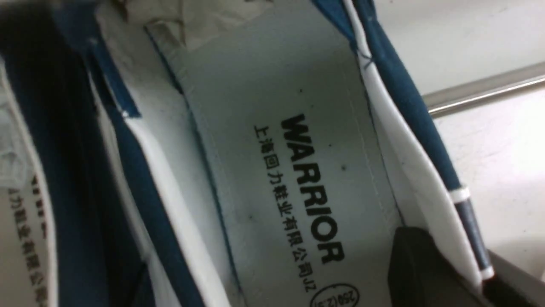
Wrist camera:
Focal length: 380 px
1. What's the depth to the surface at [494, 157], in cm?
approx. 23.6 cm
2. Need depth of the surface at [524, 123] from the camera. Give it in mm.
approx. 237 mm
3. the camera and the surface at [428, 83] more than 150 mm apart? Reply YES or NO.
YES
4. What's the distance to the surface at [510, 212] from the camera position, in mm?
approx. 233 mm
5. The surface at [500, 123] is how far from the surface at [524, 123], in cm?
approx. 1.4 cm
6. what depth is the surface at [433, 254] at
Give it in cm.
approx. 9.7 cm
